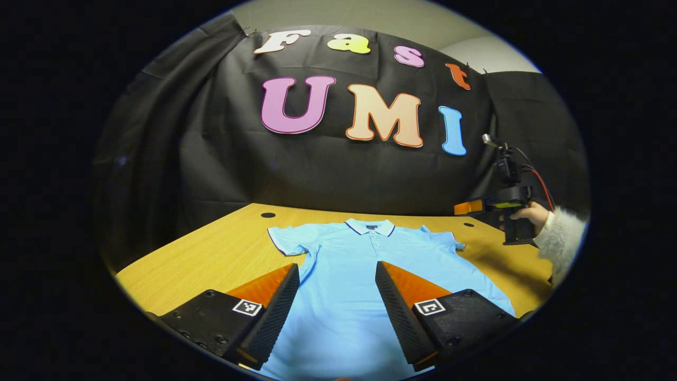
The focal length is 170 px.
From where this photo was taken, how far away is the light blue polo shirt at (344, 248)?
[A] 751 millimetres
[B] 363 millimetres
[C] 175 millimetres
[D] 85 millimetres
B

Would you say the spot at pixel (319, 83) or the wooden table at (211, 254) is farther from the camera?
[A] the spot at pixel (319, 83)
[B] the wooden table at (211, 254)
A

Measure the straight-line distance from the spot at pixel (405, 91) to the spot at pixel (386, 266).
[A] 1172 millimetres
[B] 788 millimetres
B

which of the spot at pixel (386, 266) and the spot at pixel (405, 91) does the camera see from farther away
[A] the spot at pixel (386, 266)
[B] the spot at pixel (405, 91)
B

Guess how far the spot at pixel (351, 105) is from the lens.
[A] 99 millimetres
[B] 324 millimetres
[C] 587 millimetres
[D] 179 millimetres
C

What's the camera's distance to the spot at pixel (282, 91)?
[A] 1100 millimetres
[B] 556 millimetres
B

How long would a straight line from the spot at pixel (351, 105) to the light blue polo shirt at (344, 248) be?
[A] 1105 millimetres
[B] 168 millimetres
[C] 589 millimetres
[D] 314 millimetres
C

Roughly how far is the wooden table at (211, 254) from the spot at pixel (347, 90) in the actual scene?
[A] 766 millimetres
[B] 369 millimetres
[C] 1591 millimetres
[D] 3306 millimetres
A

